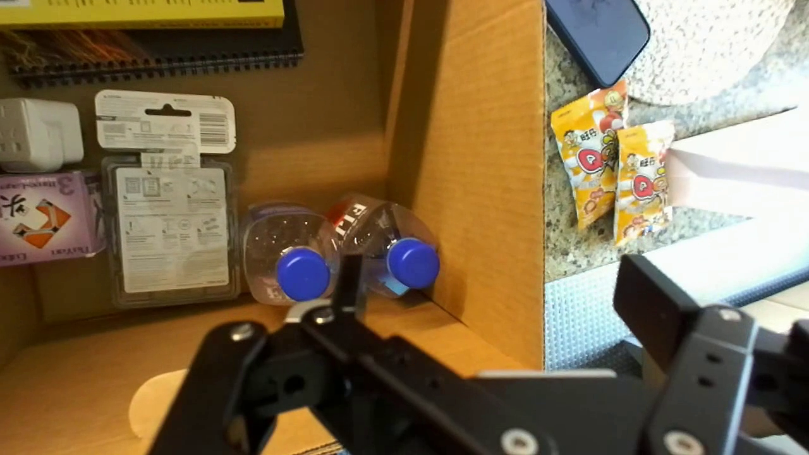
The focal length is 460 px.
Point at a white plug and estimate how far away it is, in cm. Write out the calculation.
Position in the image: (38, 133)
Endpoints: (42, 99), (42, 172)
Size in pixels = 172 − 99 = 73 px
True size ≈ 5.0 cm
Depth = focal length × true size / size in pixels = 460 × 5.0 / 73 = 31.5 cm
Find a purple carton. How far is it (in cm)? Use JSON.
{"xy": [47, 217], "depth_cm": 32.1}
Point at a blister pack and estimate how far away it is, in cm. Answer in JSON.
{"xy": [174, 222], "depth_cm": 38.7}
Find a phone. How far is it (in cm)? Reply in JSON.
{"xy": [600, 38], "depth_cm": 38.7}
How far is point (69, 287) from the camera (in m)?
0.383
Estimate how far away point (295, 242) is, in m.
0.305
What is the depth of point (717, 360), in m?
0.092
